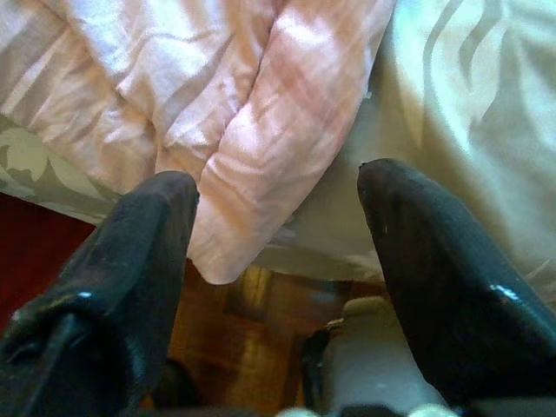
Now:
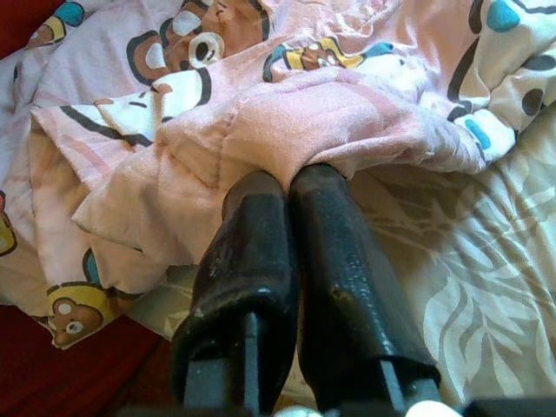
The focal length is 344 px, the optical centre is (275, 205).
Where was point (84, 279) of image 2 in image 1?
out of view
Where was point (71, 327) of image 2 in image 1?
out of view
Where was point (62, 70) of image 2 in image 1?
out of view
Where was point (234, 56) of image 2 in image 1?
out of view
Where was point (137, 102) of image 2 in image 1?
out of view
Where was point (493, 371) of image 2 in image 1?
[517, 106]
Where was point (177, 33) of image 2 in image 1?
out of view
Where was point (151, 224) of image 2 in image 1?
moved
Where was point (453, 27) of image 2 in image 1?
out of view
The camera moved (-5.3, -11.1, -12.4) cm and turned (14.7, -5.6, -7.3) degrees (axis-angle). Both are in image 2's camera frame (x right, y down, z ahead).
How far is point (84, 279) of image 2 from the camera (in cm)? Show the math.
In image 1: out of view, so can't triangulate
Depth ≈ 29.4 cm
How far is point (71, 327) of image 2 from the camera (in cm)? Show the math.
In image 1: out of view, so can't triangulate
Depth ≈ 29.6 cm
